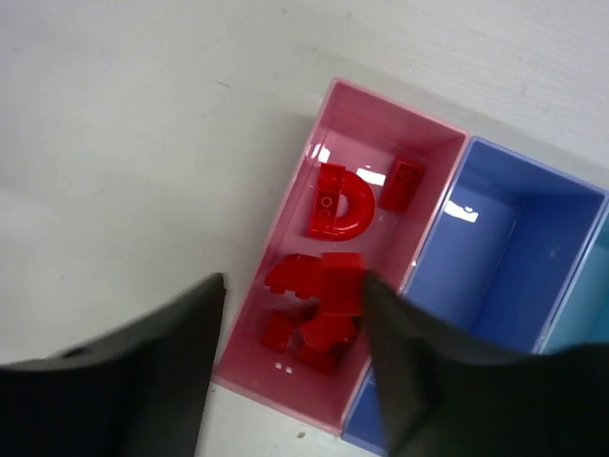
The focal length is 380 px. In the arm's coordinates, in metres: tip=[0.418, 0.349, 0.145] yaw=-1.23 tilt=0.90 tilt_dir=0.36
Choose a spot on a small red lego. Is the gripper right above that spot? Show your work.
Small red lego: pixel (404, 176)
Spot straight below the gripper: (302, 267)
Gap right in the picture ≈ 0.065 m
Gap up in the picture ≈ 0.055 m
Picture right, in the arm's axes = (cos(yaw), sin(yaw)) = (cos(-1.23), sin(-1.23)) = (0.334, -0.942)
Picture up, in the arm's axes = (-sin(yaw), cos(yaw)) = (0.942, 0.334)
Move = gap right × picture right + gap up × picture up = 0.065 × (0.334, -0.942) + 0.055 × (0.942, 0.334) = (0.074, -0.043) m
Target = tip + move = (0.418, 0.349) + (0.074, -0.043) = (0.492, 0.306) m
Distance to move = √(0.074² + (-0.043)²) = 0.086 m
Lined up (within 0.02 m)? 0.086 ≥ 0.02, so no
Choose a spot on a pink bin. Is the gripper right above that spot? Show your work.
Pink bin: pixel (363, 130)
Spot straight below the gripper: (302, 267)
Gap right in the picture ≈ 0.040 m
Gap up in the picture ≈ 0.086 m
Picture right, in the arm's axes = (cos(yaw), sin(yaw)) = (cos(-1.23), sin(-1.23)) = (0.334, -0.942)
Picture up, in the arm's axes = (-sin(yaw), cos(yaw)) = (0.942, 0.334)
Move = gap right × picture right + gap up × picture up = 0.040 × (0.334, -0.942) + 0.086 × (0.942, 0.334) = (0.094, -0.009) m
Target = tip + move = (0.418, 0.349) + (0.094, -0.009) = (0.512, 0.340) m
Distance to move = √(0.094² + (-0.009)²) = 0.094 m
Lined up (within 0.02 m)? 0.094 ≥ 0.02, so no
